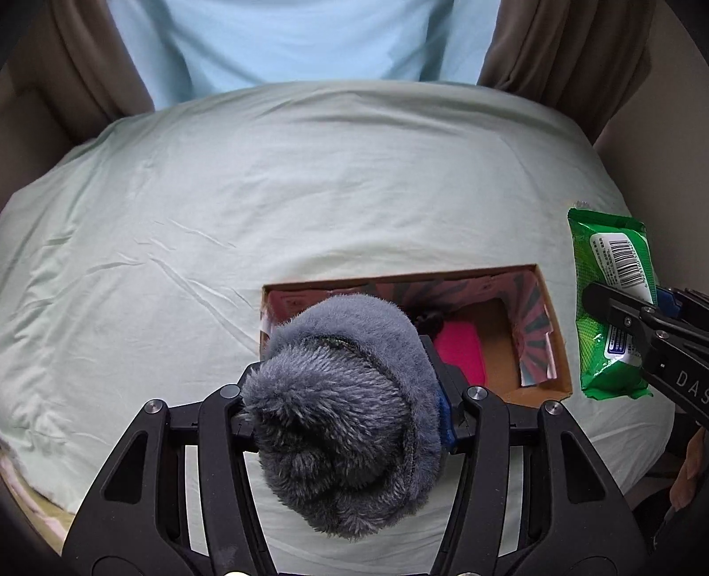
Seen from the camera, pixel <372, 95> lies at a depth of 627 millimeters.
Pixel <171, 268> lies at roughly 471 millimeters from the camera.
The photo places pixel <416, 228> at a depth of 500 millimeters.
Pixel <416, 386> appears at a camera distance of 80 millimeters.
From the lens, pixel <470, 394> is about 80 millimeters away.
The z-distance from the camera to pixel <477, 150> is 593 millimeters.
From where the picture was taken, pixel <470, 57> is about 623 millimeters away.
